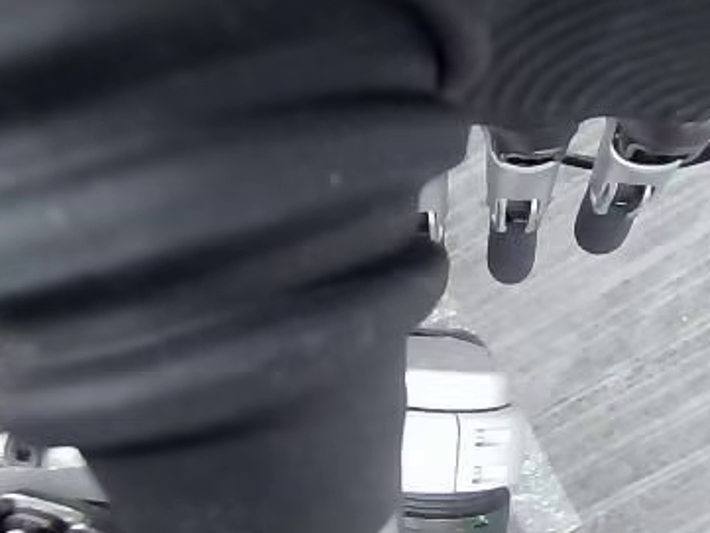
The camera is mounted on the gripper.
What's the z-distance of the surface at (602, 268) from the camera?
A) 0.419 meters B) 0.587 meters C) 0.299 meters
B) 0.587 meters
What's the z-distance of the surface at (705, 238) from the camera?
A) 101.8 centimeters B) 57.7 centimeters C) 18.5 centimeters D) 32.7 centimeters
B) 57.7 centimeters
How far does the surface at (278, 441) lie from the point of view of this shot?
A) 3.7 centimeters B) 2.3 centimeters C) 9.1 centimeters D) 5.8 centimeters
D) 5.8 centimeters
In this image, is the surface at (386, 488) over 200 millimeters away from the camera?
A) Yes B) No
B) No
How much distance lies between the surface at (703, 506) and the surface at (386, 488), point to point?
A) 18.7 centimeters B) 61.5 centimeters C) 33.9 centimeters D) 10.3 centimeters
B) 61.5 centimeters
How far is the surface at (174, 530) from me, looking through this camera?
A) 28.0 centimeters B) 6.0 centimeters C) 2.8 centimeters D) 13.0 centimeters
B) 6.0 centimeters
